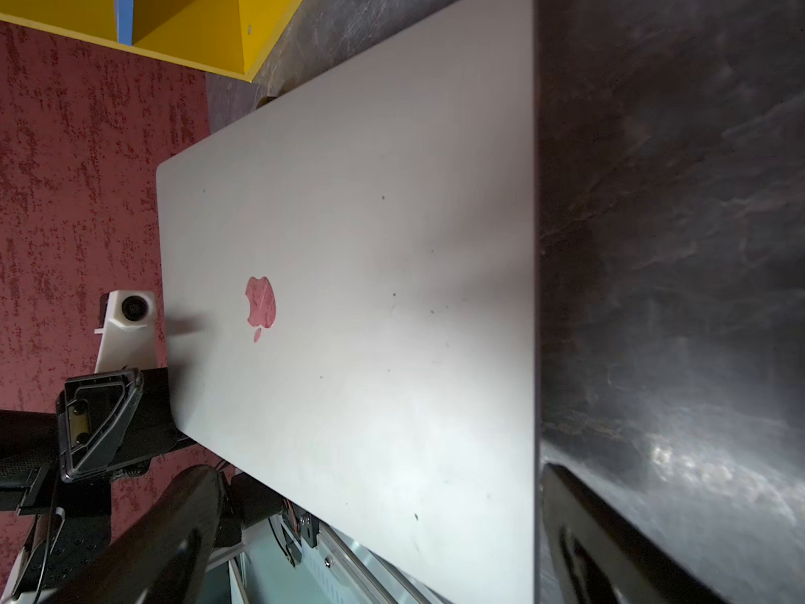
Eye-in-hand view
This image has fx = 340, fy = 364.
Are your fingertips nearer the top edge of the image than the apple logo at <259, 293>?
No.
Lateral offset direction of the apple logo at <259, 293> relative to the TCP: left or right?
left
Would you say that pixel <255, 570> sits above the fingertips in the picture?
No.
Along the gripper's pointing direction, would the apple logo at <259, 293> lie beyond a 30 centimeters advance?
No.
